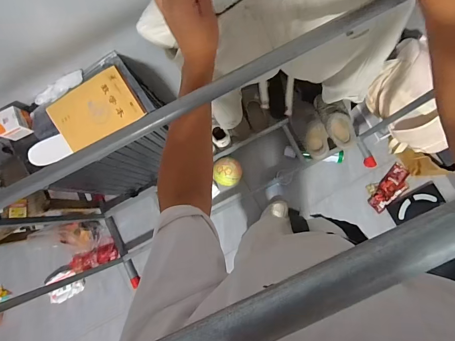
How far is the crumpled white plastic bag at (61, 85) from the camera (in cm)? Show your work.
Edges: (35, 103), (82, 72)
Real size ≈ 18.1 cm
Size in the image = √((82 - 35)² + (103 - 72)²) = 56 px
Focal length ≈ 300 px
Depth = focal length × real size / size in the image = 300 × 18.1 / 56 = 97.0 cm
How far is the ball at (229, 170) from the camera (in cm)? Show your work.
Edges: (227, 156), (227, 187)
Real size ≈ 15.4 cm
Size in the image = 187 - 156 = 31 px
Depth = focal length × real size / size in the image = 300 × 15.4 / 31 = 149.0 cm
